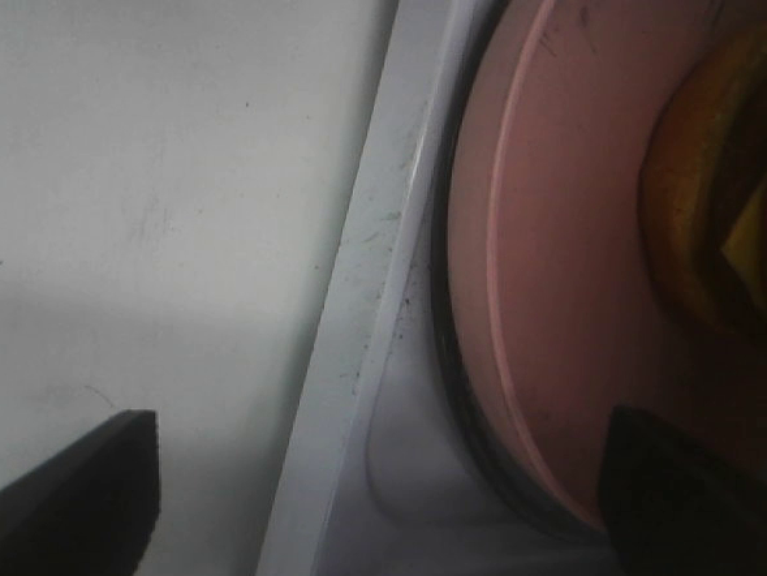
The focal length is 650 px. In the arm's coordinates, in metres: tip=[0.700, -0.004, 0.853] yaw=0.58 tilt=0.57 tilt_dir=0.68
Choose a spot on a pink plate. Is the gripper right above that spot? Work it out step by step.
Pink plate: at (565, 332)
Spot straight below the gripper: (194, 302)
Gap right in the image ≈ 0.103 m
Gap up in the image ≈ -0.011 m
Image right, in the arm's axes = (cos(yaw), sin(yaw)) = (cos(0.58), sin(0.58)) = (0.836, 0.548)
Image up, in the arm's axes = (-sin(yaw), cos(yaw)) = (-0.548, 0.836)
Move = gap right × image right + gap up × image up = 0.103 × (0.836, 0.548) + (-0.011) × (-0.548, 0.836) = (0.092, 0.047) m
Target = tip + move = (0.700, -0.004) + (0.092, 0.047) = (0.792, 0.043) m
Length of the move = √(0.092² + 0.047²) = 0.103 m
Lined up (within 0.02 m)? 0.103 ≥ 0.02, so no
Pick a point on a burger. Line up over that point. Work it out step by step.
Burger: at (718, 194)
Spot straight below the gripper: (194, 302)
Gap right in the image ≈ 0.135 m
Gap up in the image ≈ 0.035 m
Image right, in the arm's axes = (cos(yaw), sin(yaw)) = (cos(0.58), sin(0.58)) = (0.836, 0.548)
Image up, in the arm's axes = (-sin(yaw), cos(yaw)) = (-0.548, 0.836)
Move = gap right × image right + gap up × image up = 0.135 × (0.836, 0.548) + 0.035 × (-0.548, 0.836) = (0.094, 0.103) m
Target = tip + move = (0.700, -0.004) + (0.094, 0.103) = (0.794, 0.099) m
Length of the move = √(0.094² + 0.103²) = 0.139 m
Already lined up (within 0.02 m)? 0.139 ≥ 0.02, so no
